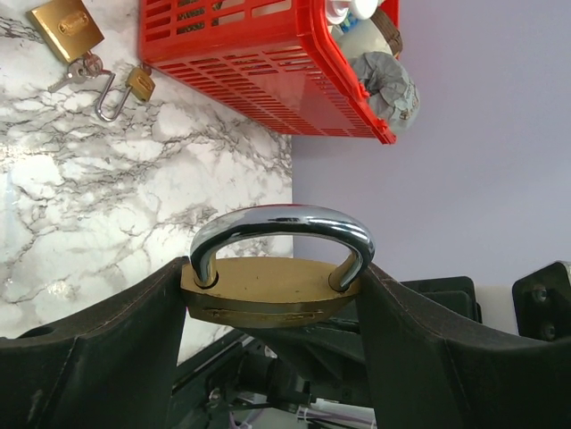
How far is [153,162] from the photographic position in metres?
0.433

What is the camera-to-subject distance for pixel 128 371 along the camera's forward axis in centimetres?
8.3

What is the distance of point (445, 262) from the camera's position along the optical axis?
0.739 metres

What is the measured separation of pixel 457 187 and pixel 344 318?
2.078 ft

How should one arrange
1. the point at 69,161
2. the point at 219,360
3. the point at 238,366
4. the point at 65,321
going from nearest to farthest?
the point at 65,321 → the point at 69,161 → the point at 219,360 → the point at 238,366

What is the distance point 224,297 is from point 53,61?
1.085 feet

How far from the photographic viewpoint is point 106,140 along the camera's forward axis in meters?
0.373

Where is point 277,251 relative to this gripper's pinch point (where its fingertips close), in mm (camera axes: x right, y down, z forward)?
(-15, 53, 615)

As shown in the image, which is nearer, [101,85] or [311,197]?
[101,85]

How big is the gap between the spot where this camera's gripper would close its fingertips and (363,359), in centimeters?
6.7

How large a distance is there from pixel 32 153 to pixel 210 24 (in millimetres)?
204

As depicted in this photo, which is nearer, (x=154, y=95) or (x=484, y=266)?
(x=154, y=95)

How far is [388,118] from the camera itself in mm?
552

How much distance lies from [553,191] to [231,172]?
600mm

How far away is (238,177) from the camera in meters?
0.613

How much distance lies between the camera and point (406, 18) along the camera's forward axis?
0.727 meters

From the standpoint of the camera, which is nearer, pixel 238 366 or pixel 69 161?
pixel 69 161

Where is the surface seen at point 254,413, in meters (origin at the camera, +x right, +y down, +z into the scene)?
(-0.064, 0.377, 0.673)

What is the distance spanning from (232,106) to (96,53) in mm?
232

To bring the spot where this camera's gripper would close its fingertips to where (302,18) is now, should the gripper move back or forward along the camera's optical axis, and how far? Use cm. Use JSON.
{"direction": "forward", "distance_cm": 13.3}

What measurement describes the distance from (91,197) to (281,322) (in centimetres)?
31.4

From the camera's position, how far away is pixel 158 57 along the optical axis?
38.8 centimetres

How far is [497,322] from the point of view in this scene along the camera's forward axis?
20.2 cm

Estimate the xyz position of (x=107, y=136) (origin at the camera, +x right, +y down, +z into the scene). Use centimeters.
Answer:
(-19.5, -8.9, 37.4)

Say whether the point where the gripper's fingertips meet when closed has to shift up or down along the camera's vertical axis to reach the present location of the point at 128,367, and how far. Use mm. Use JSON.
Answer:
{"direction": "down", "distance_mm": 17}

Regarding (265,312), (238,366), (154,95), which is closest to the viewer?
(265,312)

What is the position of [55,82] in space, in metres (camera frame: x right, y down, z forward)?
(-0.216, -0.127, 0.322)
